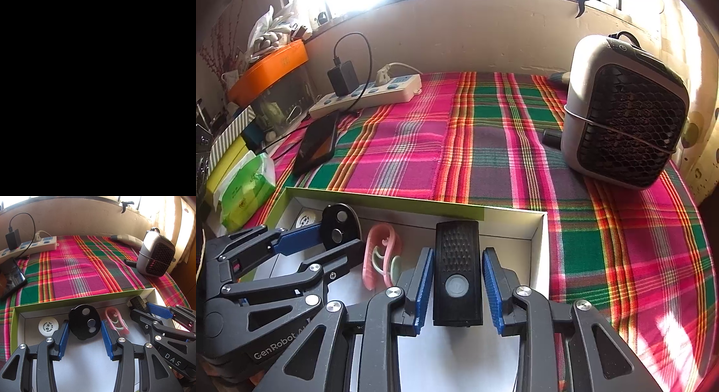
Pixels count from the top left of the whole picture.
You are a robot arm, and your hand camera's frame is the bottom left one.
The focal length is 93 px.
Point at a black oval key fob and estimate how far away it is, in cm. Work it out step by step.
Position in the image: (84, 321)
Opposite edges: (69, 329), (99, 314)
Span in the image = sqrt((99 - 69)^2 + (329 - 314)^2) = 34 px
Real span: about 4.2 cm
Depth = focal length * real span / span in the image = 93 * 4.2 / 34 = 11.5 cm
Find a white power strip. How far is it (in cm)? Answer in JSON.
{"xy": [24, 247], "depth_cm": 21.2}
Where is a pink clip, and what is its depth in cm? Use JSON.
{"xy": [116, 321], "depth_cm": 12.4}
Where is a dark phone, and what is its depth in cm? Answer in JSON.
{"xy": [9, 276], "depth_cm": 16.0}
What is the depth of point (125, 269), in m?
0.23
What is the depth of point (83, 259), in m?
0.23
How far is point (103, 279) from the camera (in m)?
0.19
